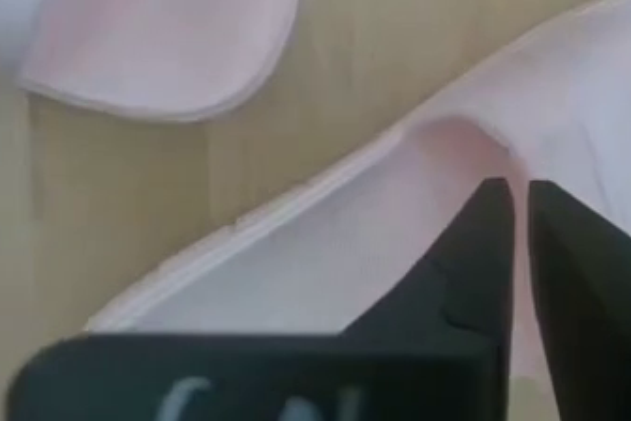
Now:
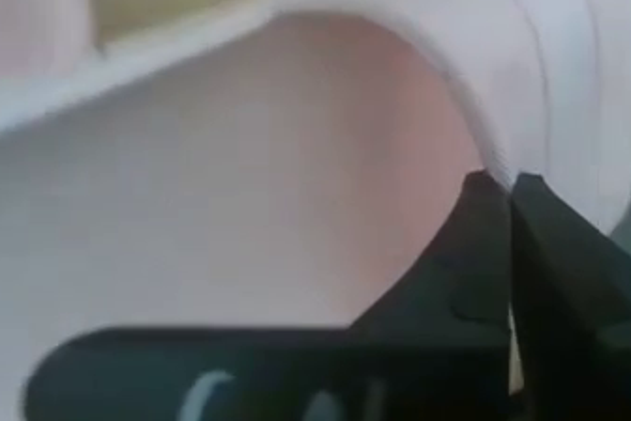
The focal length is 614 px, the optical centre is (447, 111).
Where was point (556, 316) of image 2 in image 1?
on the gripper
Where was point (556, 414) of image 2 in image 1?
on the gripper
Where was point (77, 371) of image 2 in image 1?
on the gripper
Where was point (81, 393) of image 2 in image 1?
on the gripper
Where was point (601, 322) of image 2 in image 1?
on the gripper
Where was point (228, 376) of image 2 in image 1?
on the gripper
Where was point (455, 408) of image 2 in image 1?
on the gripper
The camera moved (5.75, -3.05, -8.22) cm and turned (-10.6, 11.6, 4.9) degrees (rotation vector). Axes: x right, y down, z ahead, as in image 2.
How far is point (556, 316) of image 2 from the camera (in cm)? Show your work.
Same point in image 1: it moves with the camera, so can't triangulate
Depth by eye ≈ 7.4 cm
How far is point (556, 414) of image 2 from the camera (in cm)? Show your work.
Same point in image 1: it moves with the camera, so can't triangulate
Depth by eye ≈ 7.7 cm
